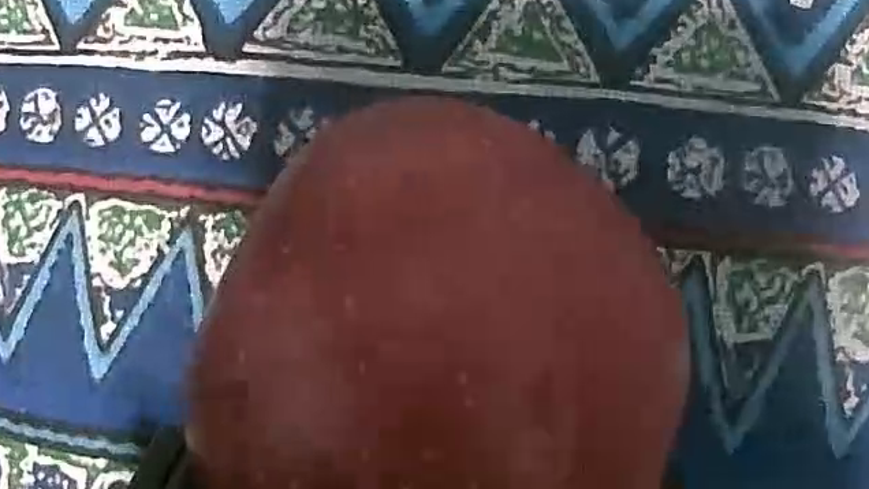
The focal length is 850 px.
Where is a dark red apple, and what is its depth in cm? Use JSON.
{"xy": [437, 368], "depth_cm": 8.3}
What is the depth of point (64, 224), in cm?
15.9
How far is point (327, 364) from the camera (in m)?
0.085
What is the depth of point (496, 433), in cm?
8.2
